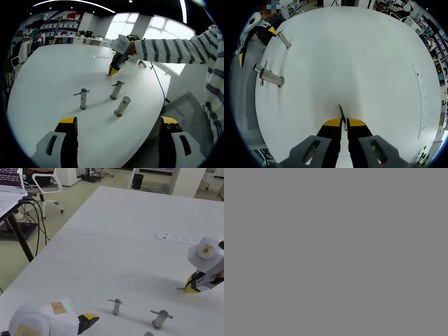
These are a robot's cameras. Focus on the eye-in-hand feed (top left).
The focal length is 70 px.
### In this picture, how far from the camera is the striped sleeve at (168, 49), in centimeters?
22.0 centimeters

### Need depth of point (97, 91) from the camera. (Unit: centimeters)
25.5 centimeters

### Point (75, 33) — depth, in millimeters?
3287 millimeters

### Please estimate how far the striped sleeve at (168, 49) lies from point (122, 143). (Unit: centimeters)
35.1 centimeters

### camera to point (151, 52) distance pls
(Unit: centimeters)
26.0 centimeters

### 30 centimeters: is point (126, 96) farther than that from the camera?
no

